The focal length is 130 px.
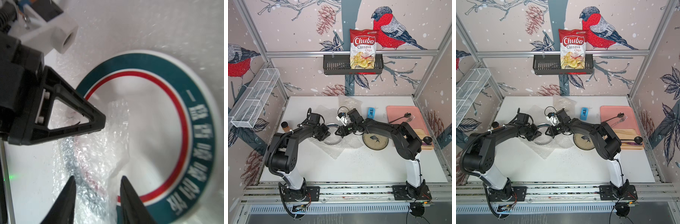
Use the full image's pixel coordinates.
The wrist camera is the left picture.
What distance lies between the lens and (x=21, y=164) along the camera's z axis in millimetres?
275

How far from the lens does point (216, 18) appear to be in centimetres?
13.8

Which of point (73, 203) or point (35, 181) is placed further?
point (35, 181)

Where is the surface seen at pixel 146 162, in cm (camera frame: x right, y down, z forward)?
(3.6, 5.1, 14.2)

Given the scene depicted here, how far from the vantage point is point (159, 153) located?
5.50 inches

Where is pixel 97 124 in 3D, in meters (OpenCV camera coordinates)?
(-0.016, 0.012, 0.140)

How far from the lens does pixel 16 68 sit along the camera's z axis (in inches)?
3.07

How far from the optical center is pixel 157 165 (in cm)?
13.8

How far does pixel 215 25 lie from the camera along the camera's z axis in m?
0.137

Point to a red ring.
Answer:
[186, 120]

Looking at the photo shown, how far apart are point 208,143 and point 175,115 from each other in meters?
0.033

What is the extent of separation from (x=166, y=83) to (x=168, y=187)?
0.097 m

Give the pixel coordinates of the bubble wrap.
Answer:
[94,155]

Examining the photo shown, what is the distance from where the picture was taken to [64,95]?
119mm

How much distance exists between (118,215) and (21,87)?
0.513 feet

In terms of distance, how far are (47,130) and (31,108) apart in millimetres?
22

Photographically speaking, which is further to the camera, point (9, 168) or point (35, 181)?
point (9, 168)

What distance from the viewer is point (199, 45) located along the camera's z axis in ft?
0.461

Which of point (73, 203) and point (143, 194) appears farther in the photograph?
point (143, 194)
